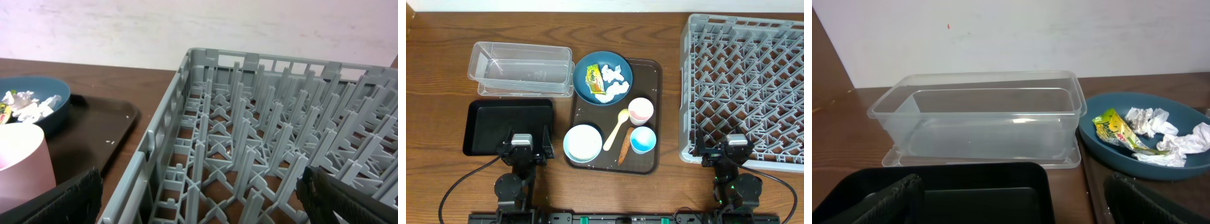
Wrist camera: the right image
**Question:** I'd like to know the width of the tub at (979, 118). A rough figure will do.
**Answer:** 158 mm

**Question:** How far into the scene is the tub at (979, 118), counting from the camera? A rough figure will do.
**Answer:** 272 mm

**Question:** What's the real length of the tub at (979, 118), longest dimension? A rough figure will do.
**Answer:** 304 mm

